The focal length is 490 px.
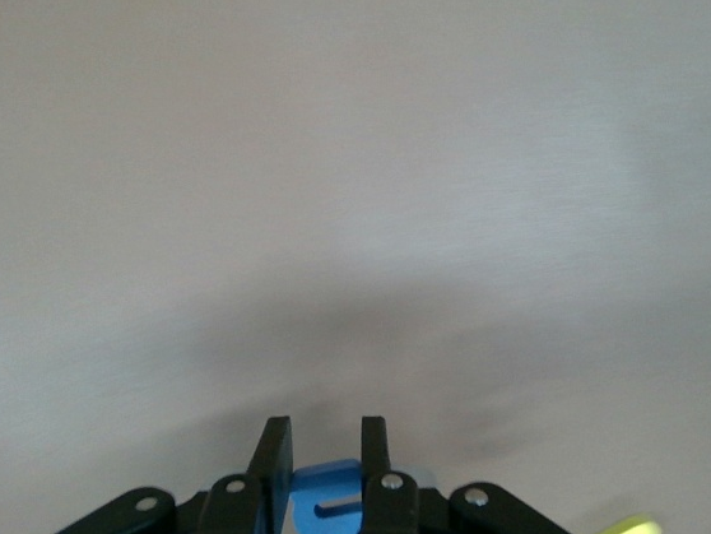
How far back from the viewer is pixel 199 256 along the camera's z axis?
0.223 meters

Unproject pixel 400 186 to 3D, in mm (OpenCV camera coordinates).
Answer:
(20, -35, 213)

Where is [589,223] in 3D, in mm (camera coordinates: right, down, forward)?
(98, -18, 206)

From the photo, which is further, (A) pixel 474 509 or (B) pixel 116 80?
(B) pixel 116 80

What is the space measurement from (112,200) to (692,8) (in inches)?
10.38

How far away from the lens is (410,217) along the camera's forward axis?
0.213m

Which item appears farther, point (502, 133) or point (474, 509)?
point (502, 133)

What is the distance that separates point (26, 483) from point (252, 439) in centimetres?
11.4

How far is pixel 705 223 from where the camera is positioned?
7.89 inches

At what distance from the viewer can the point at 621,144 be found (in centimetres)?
20.4

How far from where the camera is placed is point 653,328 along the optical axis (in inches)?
8.00

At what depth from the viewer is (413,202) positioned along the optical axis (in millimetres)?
213

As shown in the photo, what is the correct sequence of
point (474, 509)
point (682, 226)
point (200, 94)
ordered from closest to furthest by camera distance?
point (474, 509) → point (682, 226) → point (200, 94)

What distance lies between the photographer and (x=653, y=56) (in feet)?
0.661

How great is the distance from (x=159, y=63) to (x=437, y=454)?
21.5 cm

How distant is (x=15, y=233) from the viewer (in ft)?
0.761

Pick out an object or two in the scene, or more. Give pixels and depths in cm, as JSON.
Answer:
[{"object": "flat blue letter", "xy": [330, 515], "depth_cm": 15.1}]
